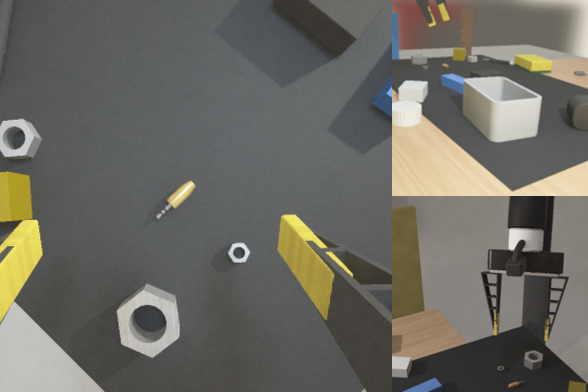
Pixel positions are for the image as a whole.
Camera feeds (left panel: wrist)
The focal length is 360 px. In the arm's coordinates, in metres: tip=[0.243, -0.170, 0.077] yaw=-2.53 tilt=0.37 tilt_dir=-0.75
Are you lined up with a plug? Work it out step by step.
Plug: at (177, 197)
Going straight down, the gripper lands at: (171, 221)
Error right in the picture ≈ 0.006 m
Error up in the picture ≈ 0.017 m
Picture right, in the arm's axes = (cos(yaw), sin(yaw)) = (cos(-2.53), sin(-2.53)) = (-0.819, -0.574)
Picture up, in the arm's axes = (-sin(yaw), cos(yaw)) = (0.574, -0.819)
Move = error right * picture right + error up * picture up = 0.006 * (-0.819, -0.574) + 0.017 * (0.574, -0.819) = (0.005, -0.017) m
New position = tip + move = (0.243, -0.170) + (0.005, -0.017) = (0.248, -0.187) m
Distance to move = sqrt(0.005^2 + (-0.017)^2) = 0.018 m
Lined up (within 0.02 m)? 0.018 < 0.02, so yes
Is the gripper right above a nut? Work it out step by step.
Nut: at (241, 258)
Going straight down, the gripper lands at: (171, 221)
Error right in the picture ≈ 0.048 m
Error up in the picture ≈ -0.026 m
Picture right, in the arm's axes = (cos(yaw), sin(yaw)) = (cos(-2.53), sin(-2.53)) = (-0.819, -0.574)
Picture up, in the arm's axes = (-sin(yaw), cos(yaw)) = (0.574, -0.819)
Move = error right * picture right + error up * picture up = 0.048 * (-0.819, -0.574) + (-0.026) * (0.574, -0.819) = (-0.054, -0.006) m
New position = tip + move = (0.243, -0.170) + (-0.054, -0.006) = (0.189, -0.176) m
Distance to move = sqrt((-0.054)^2 + (-0.006)^2) = 0.054 m
Lined up (within 0.02 m)? 0.054 >= 0.02, so no
